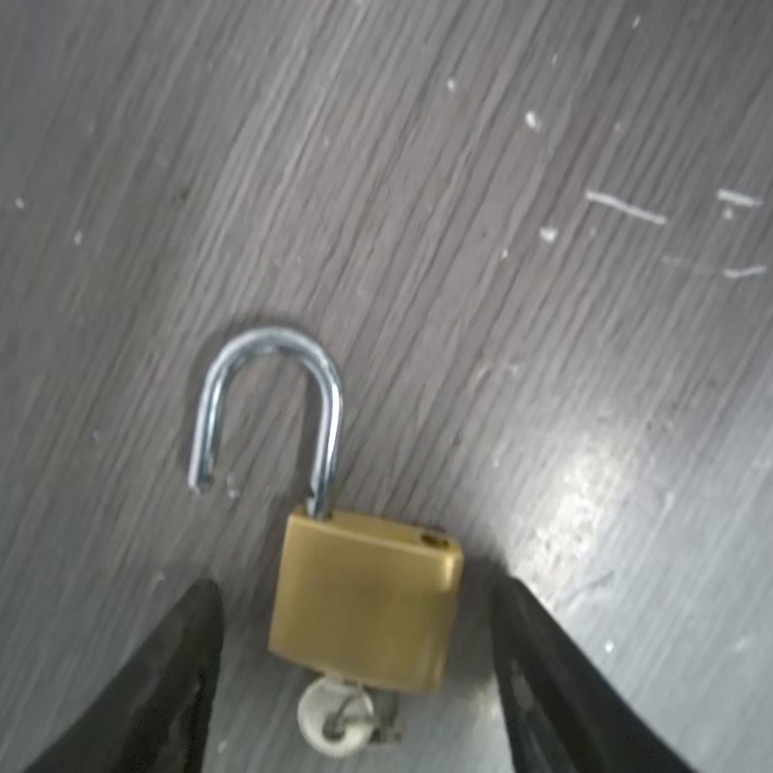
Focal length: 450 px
Suppose the image is rotated 180 degrees. Which of the brass padlock at pixel (369, 578) or the silver shackle at pixel (266, 340) would end up nearer the bottom edge? Answer: the silver shackle
A hand reaching in from which edge of the photo is more likely to knock the silver shackle at pixel (266, 340), left or right? Answer: left
To group a napkin with the silver shackle at pixel (266, 340), which side of the photo, left or right, should it be placed on? Answer: left
